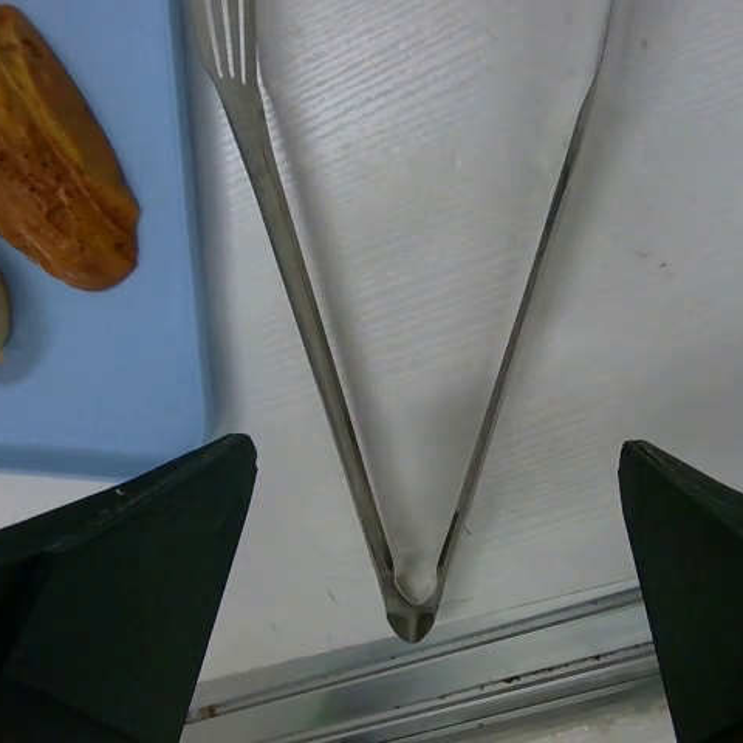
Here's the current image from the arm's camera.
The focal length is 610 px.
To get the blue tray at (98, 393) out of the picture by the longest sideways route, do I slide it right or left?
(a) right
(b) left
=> (a) right
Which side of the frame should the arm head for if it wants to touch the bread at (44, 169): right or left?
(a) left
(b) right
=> (a) left
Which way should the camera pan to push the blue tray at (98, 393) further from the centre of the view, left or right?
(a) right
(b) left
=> (a) right
